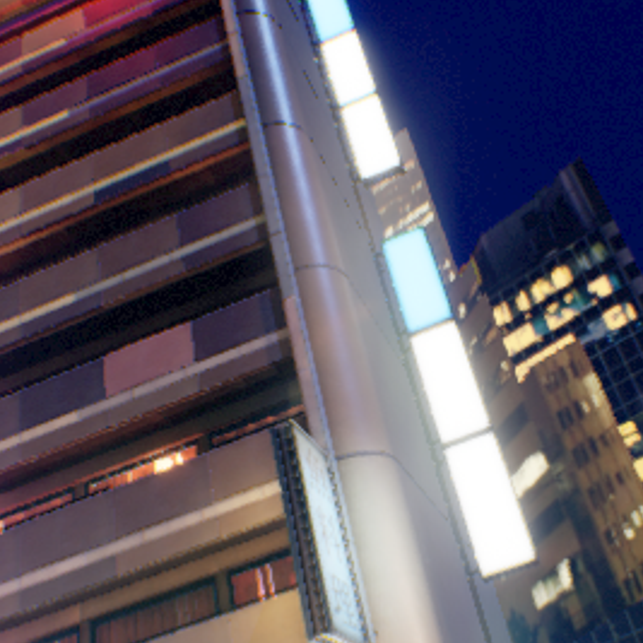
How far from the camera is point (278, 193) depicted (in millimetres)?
17915

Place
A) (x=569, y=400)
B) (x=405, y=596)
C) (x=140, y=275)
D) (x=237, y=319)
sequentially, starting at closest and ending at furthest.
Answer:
(x=405, y=596)
(x=237, y=319)
(x=140, y=275)
(x=569, y=400)

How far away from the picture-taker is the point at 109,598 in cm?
1547

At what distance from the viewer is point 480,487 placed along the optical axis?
1740 cm

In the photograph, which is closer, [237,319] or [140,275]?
[237,319]

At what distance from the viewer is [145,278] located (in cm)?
1787

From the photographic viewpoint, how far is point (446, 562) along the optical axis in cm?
1488

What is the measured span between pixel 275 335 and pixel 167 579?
5.20 m

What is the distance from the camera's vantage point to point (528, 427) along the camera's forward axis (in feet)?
140

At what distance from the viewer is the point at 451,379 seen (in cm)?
1928

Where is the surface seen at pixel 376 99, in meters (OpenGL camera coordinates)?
(2.02, 6.94, -25.91)

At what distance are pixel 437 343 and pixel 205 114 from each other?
312 inches

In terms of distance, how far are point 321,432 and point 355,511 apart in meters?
1.59

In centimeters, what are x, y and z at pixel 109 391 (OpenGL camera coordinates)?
(-415, -155, -1651)

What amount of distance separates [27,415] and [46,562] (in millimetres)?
3457

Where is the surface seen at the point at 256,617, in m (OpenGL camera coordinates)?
(-1.01, -4.94, -12.52)

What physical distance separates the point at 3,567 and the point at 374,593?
7422 millimetres

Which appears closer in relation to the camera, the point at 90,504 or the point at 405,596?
the point at 405,596

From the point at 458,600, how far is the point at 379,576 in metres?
3.17

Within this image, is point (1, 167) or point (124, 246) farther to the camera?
point (1, 167)

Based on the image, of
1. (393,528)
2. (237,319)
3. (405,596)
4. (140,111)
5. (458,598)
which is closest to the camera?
(405,596)

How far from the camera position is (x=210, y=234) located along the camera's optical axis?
58.4ft

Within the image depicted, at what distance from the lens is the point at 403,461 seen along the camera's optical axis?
1473 centimetres
